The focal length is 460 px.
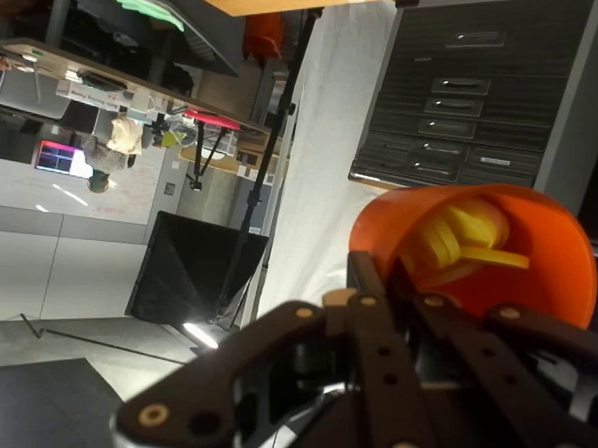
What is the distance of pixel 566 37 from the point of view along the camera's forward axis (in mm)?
1328

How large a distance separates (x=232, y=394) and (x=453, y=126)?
1.50 meters

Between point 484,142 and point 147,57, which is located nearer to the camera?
point 484,142

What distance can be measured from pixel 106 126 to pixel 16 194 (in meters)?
1.96

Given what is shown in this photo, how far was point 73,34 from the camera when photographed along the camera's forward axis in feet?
7.92

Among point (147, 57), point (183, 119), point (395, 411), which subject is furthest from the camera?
point (147, 57)

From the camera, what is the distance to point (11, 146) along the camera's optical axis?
3.93m

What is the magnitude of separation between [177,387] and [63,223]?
16.607ft

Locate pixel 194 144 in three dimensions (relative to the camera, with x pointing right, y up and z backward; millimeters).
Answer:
(-637, 481, -2756)

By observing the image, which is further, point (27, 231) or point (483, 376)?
point (27, 231)

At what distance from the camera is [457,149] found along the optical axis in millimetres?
1437

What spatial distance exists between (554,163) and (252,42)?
2.12 metres

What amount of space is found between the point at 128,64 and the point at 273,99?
92.5 cm

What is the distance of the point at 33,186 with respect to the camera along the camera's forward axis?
4296 millimetres

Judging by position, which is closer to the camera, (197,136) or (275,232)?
(275,232)

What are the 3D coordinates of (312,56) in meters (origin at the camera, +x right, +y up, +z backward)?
(0.046, 0.592, -1.623)

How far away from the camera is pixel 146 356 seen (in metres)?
4.64

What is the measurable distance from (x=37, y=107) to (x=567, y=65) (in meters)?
2.62

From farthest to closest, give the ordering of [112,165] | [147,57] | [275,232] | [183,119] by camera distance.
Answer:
[112,165]
[147,57]
[183,119]
[275,232]

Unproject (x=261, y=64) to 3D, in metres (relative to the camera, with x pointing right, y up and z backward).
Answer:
(-0.252, 1.079, -3.086)

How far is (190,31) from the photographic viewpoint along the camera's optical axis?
217.0 centimetres

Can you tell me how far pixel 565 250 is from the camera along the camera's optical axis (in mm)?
183

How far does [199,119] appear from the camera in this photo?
225.0 cm
